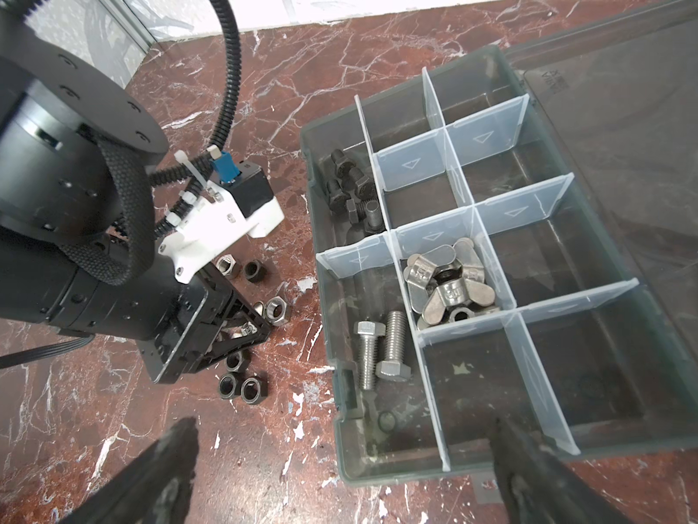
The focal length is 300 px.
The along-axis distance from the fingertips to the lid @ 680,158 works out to 175 millimetres.
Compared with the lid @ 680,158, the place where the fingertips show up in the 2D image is lower.
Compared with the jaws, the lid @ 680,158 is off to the right.
